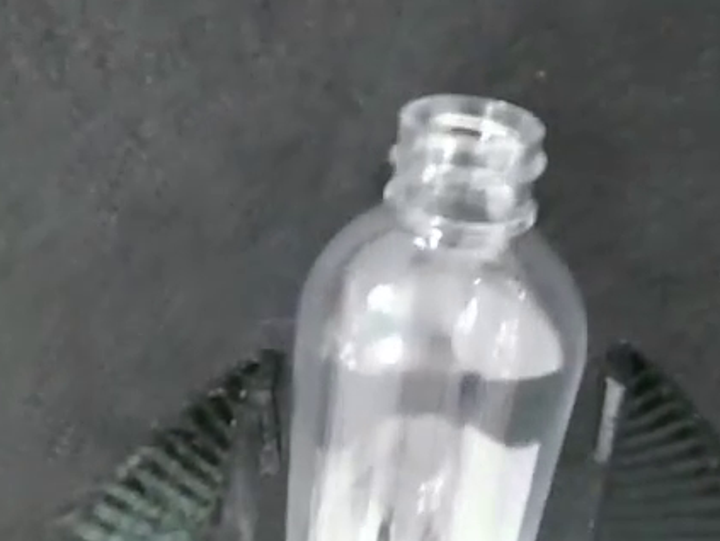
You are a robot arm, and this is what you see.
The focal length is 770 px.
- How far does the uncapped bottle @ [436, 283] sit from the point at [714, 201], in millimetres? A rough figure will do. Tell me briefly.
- The distance is about 44 millimetres.
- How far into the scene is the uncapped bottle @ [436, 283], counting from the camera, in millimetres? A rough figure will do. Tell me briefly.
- That's 117 millimetres.
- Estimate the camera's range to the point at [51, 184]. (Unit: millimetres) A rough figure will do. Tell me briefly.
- Roughly 128 millimetres from the viewpoint.
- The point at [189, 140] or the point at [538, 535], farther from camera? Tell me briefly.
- The point at [538, 535] is deeper.
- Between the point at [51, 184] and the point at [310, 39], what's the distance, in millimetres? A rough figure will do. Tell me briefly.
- Close to 50 millimetres.
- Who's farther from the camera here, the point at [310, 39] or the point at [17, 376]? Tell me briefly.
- The point at [17, 376], it's more distant.
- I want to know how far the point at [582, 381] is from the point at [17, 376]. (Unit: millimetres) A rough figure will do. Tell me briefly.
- 105 millimetres or so.
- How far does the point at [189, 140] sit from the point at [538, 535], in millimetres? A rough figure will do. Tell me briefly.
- It comes to 104 millimetres.
